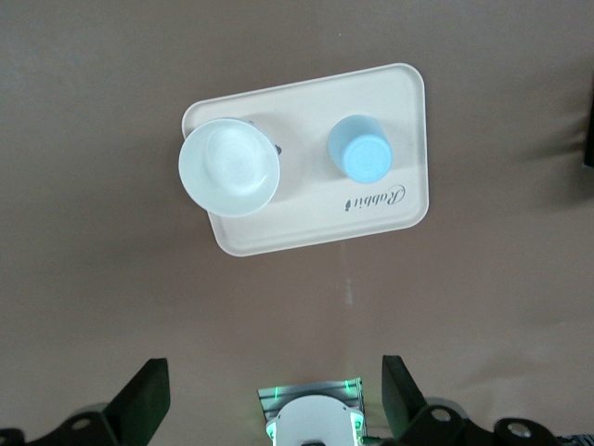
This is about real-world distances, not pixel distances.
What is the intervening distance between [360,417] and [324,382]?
11.0 cm

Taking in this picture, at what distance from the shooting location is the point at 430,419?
10.3 cm

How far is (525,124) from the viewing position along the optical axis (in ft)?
1.537

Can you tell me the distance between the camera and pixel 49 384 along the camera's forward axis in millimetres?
635

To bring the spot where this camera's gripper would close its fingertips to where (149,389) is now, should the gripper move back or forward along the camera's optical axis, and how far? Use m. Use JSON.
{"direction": "back", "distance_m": 0.034}

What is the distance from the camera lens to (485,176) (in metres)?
0.497

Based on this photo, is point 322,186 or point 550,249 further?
point 550,249

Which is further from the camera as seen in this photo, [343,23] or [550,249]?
[550,249]

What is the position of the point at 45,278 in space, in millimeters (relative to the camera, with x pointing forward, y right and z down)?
(545, -390, 78)

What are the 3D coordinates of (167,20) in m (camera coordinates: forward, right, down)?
(0.409, -0.152, -0.236)

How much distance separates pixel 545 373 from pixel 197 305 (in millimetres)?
637

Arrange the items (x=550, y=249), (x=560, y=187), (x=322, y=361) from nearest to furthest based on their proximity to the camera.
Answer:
(x=560, y=187), (x=550, y=249), (x=322, y=361)

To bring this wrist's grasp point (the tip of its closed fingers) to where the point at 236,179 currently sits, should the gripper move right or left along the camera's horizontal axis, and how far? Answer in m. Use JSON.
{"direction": "left", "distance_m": 0.073}

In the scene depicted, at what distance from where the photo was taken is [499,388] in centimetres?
67.0

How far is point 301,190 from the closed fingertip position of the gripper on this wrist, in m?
0.351

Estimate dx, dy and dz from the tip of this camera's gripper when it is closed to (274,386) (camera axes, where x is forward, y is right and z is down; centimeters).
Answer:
(48.8, -3.6, 22.9)

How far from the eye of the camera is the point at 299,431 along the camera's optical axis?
2.038 feet

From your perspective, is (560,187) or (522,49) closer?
(522,49)

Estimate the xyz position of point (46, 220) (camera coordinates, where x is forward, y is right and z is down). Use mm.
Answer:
(507, -360, -9)

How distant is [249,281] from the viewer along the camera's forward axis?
0.556m

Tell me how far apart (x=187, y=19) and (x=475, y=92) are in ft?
1.179

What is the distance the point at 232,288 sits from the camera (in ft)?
1.842

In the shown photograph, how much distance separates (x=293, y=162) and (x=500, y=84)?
27.8cm

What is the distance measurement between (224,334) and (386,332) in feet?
0.895

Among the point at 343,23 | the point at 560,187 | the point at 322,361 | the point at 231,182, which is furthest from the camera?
the point at 322,361

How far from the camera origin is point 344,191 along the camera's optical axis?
500mm

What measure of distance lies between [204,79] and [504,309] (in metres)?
0.577
